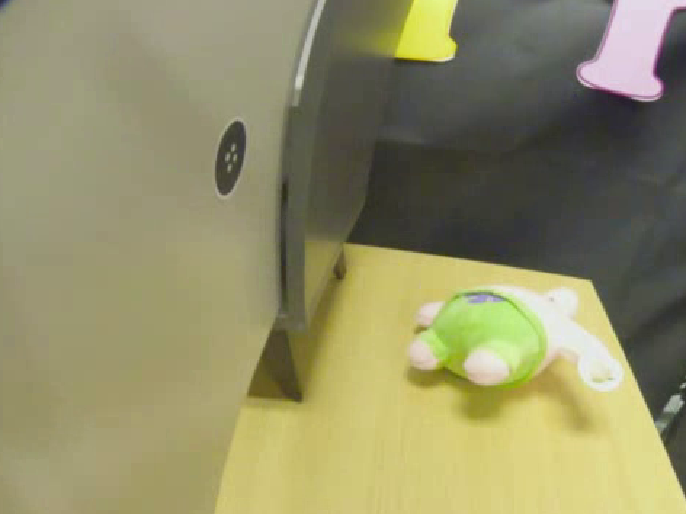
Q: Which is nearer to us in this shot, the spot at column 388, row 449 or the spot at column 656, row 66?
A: the spot at column 388, row 449
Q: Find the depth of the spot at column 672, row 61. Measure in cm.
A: 66.3 centimetres
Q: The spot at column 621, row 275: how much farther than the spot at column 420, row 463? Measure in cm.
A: 43.9 centimetres
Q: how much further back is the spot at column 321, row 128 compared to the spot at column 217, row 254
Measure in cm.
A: 10.2 centimetres
